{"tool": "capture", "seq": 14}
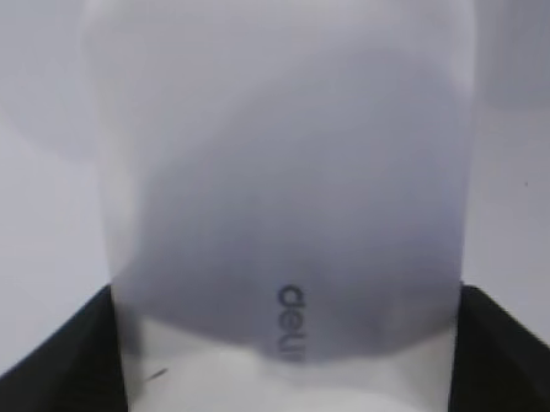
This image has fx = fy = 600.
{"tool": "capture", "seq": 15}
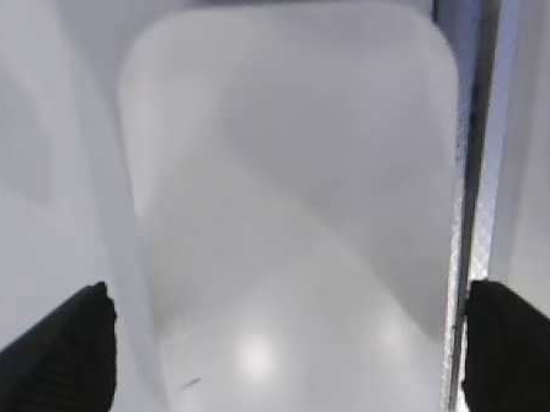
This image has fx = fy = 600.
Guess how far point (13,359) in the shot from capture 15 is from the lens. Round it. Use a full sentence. Relative to the camera, point (13,359) in the shot from capture 15 sits at a depth of 9 cm.
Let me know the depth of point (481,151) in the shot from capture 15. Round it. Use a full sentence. Point (481,151) in the shot from capture 15 lies at roughly 15 cm from the camera.
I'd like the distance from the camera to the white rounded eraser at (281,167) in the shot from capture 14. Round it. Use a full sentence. The estimated depth of the white rounded eraser at (281,167) in the shot from capture 14 from the camera is 10 cm.
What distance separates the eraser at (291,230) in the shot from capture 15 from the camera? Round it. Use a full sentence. The distance from the camera to the eraser at (291,230) in the shot from capture 15 is 13 cm.
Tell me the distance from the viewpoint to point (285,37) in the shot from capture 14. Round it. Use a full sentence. The distance between the lens and point (285,37) in the shot from capture 14 is 10 cm.
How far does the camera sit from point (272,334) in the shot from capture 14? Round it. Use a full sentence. Relative to the camera, point (272,334) in the shot from capture 14 sits at a depth of 11 cm.
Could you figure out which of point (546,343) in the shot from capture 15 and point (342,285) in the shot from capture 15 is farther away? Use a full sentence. Between point (546,343) in the shot from capture 15 and point (342,285) in the shot from capture 15, the greater distance from the camera belongs to point (342,285) in the shot from capture 15.
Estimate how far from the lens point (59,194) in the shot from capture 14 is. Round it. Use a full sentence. Point (59,194) in the shot from capture 14 has a depth from the camera of 25 cm.
